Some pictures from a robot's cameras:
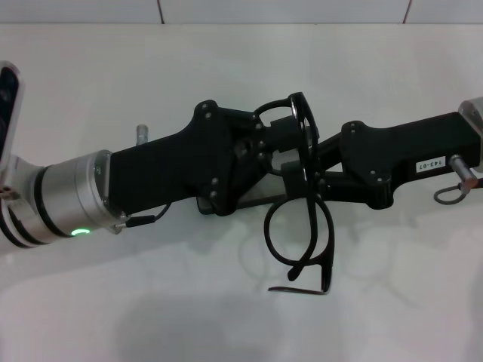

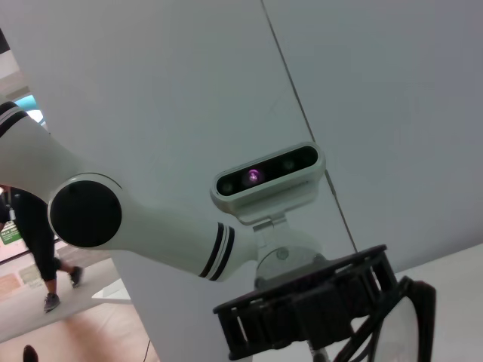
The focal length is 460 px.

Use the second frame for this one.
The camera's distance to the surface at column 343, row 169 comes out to 28.7 inches.
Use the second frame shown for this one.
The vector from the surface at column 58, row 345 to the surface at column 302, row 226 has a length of 99.4 inches.
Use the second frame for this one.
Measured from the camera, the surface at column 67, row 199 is 16.5 inches away.
